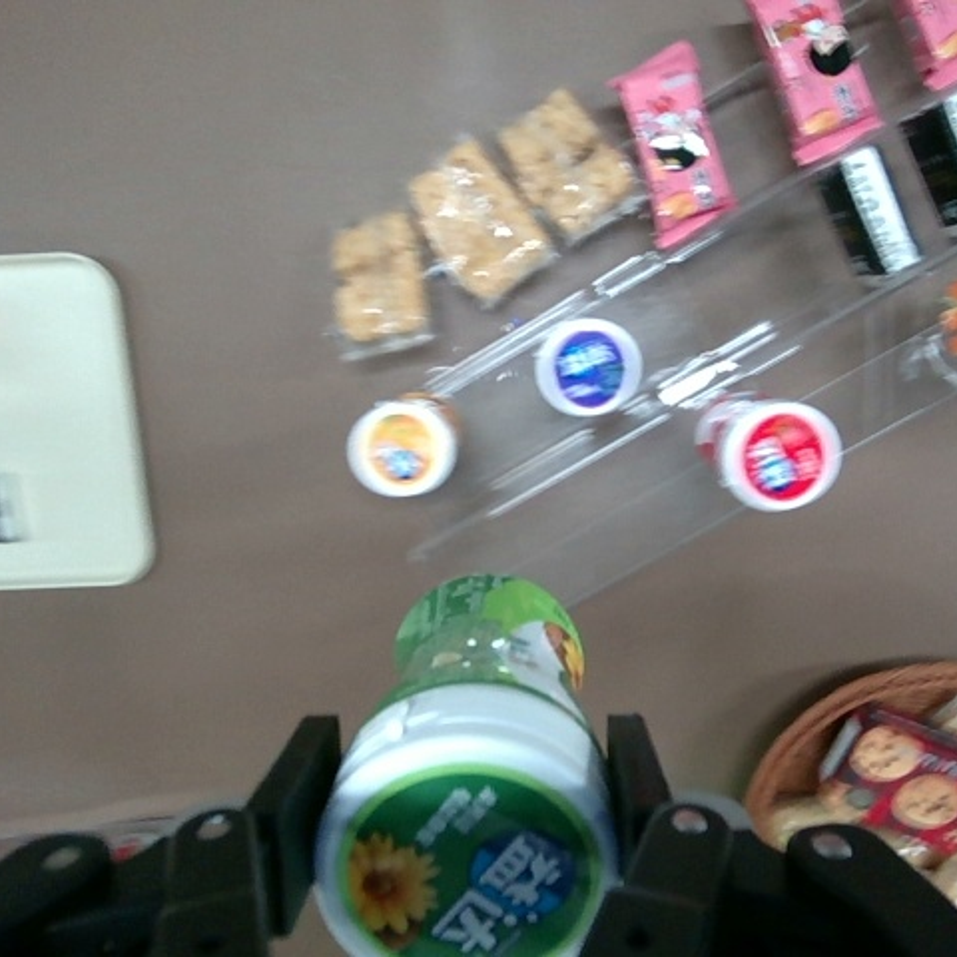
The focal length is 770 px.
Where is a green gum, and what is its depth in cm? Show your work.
Location: (469, 830)
Opposite edges: (341, 765), (603, 765)
Apparent size = 603 - 341 = 262 px
True size ≈ 4.6 cm
Depth = focal length · true size / apparent size = 770 · 4.6 / 262 = 13.5 cm
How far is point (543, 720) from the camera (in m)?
0.136
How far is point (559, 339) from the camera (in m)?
0.437
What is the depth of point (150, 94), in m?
0.572
